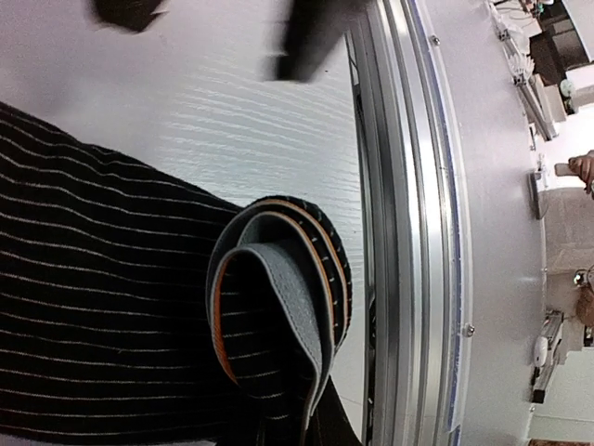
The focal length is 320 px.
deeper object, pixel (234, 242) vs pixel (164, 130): Pixel (164, 130).
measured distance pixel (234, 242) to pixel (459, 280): 18.4 centimeters.
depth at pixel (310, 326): 7.2 centimeters.
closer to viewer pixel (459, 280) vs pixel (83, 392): Pixel (83, 392).
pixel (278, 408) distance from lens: 6.9 centimeters.
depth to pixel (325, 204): 15.0 centimeters.
